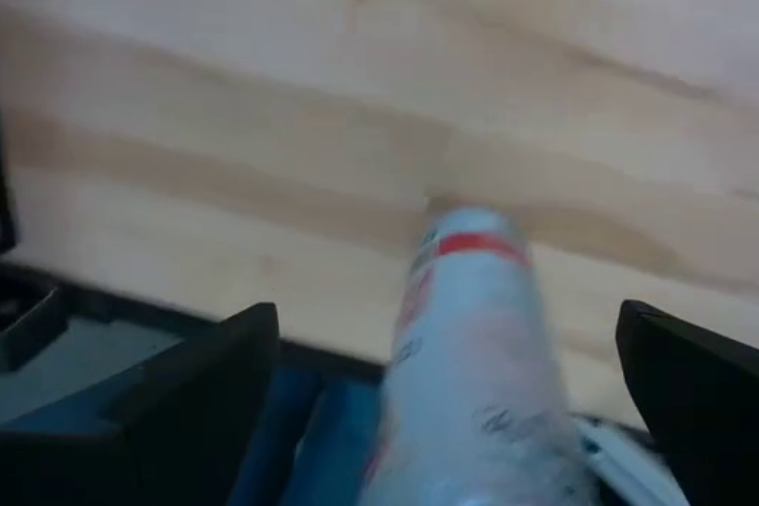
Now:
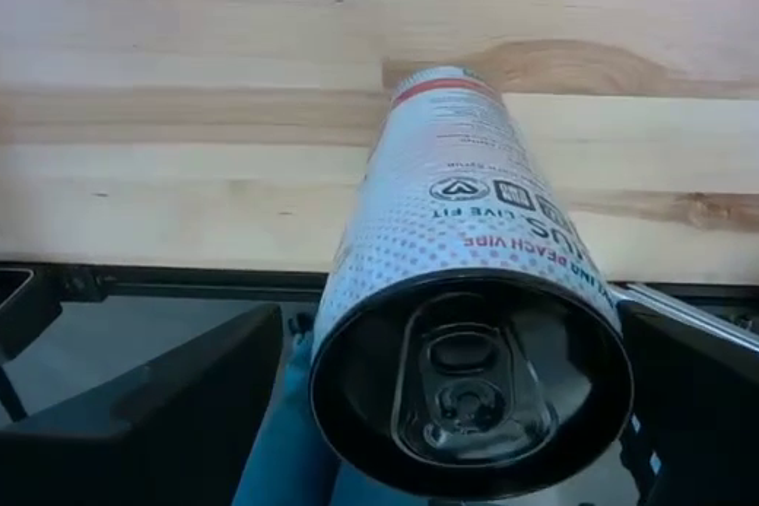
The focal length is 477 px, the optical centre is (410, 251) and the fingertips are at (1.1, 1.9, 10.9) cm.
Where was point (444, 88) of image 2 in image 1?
[489, 251]
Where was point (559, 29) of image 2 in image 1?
[593, 203]
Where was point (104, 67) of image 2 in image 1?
[175, 132]
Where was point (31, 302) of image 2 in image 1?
[44, 316]
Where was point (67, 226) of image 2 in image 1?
[97, 253]
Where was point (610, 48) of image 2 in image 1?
[634, 230]
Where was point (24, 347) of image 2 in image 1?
[27, 361]
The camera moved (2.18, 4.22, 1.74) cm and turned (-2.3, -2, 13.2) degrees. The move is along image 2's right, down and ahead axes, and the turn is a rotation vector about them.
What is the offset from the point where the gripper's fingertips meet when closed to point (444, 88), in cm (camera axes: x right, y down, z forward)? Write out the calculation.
Same point in image 1: (489, 251)
Lens distortion: small
Corrected for the turn = (489, 251) rotated by (2.3, 2, -13.2) degrees = (502, 212)
Parallax in y = 212 − 88 = 124 px
Pixels from centre = 212 − 251 = -39 px
Depth = (focal length × move down − pixels from centre × move ahead) ÷ parallax = (477 × 4.22 − (-39) × 1.74) ÷ 124 = (2012.94 − (-67.86)) ÷ 124 = 2080.8 ÷ 124 = 16.8 cm
Right of the camera = (x − centre x) × depth ÷ focal length = (444 − 410) × 16.8 ÷ 477 = 1.2 cm
Down from the camera = (y − centre y) × depth ÷ focal length = (88 − 251) × 16.8 ÷ 477 = -5.7 cm
Offset = (right, down, depth) − fingertips = (1.2, -5.7, 16.8) − (1.1, 1.9, 10.9) = (0.1, -7.6, 5.9) cm
Is that point where the fingertips would close? no
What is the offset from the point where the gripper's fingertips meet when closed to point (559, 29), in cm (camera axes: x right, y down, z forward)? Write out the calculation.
Same point in image 1: (593, 203)
Lens distortion: small
Corrected for the turn = (593, 203) rotated by (2.3, 2, -13.2) degrees = (595, 140)
Parallax in y = 140 − 29 = 111 px
Pixels from centre = 140 − 251 = -111 px
Depth = (focal length × move down − pixels from centre × move ahead) ÷ parallax = (477 × 4.22 − (-111) × 1.74) ÷ 111 = (2012.94 − (-193.14)) ÷ 111 = 2206.08 ÷ 111 = 19.9 cm
Right of the camera = (x − centre x) × depth ÷ focal length = (559 − 410) × 19.9 ÷ 477 = 6.2 cm
Down from the camera = (y − centre y) × depth ÷ focal length = (29 − 251) × 19.9 ÷ 477 = -9.3 cm
Offset = (right, down, depth) − fingertips = (6.2, -9.3, 19.9) − (1.1, 1.9, 10.9) = (5.1, -11.2, 9.0) cm
Is that point where the fingertips would close? no
